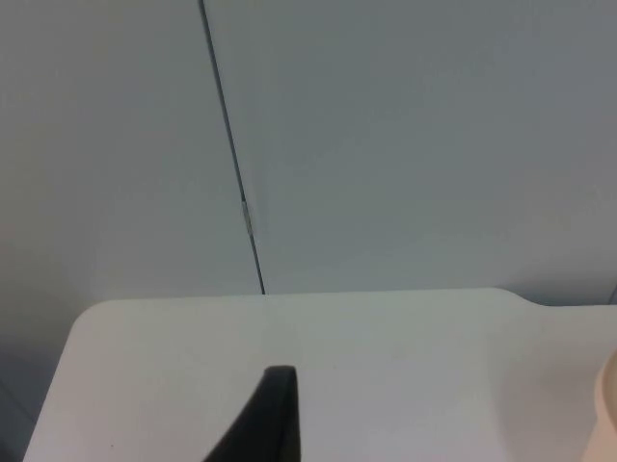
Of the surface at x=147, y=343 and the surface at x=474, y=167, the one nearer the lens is the surface at x=474, y=167.
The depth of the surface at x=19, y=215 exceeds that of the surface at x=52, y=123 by 8 cm.
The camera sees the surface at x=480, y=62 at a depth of 46 cm.
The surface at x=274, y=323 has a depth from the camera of 65 cm.
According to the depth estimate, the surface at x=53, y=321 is 72 cm from the camera.
